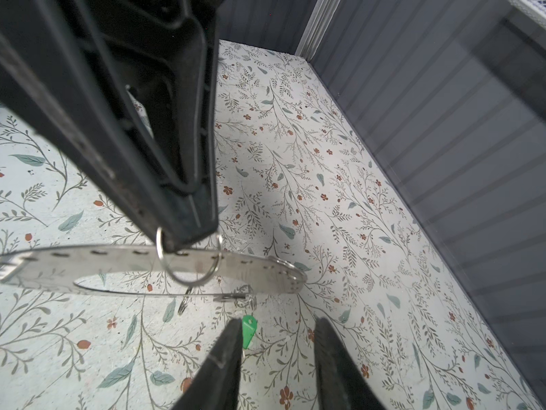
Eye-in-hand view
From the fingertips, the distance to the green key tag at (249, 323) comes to 22.6 centimetres.
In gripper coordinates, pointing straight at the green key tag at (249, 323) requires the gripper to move down.
